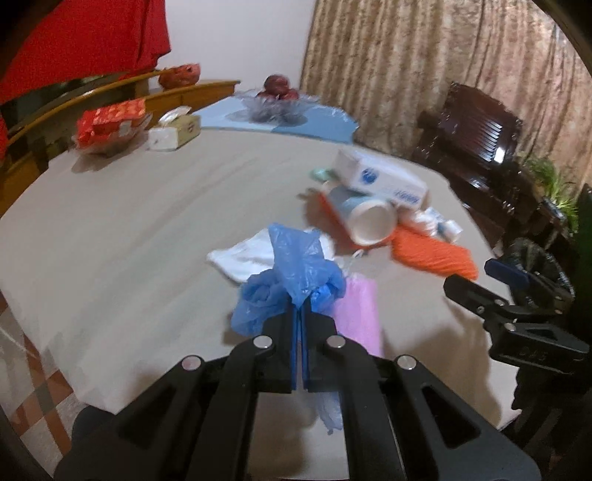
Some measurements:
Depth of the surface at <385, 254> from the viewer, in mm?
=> Estimated at 266 millimetres.
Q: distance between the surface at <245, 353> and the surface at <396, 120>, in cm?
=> About 233.4 centimetres, straight-line.
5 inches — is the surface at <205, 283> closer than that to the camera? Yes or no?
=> no
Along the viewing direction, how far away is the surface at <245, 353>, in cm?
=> Around 7.2 centimetres.
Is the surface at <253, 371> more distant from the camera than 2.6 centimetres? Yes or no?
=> yes
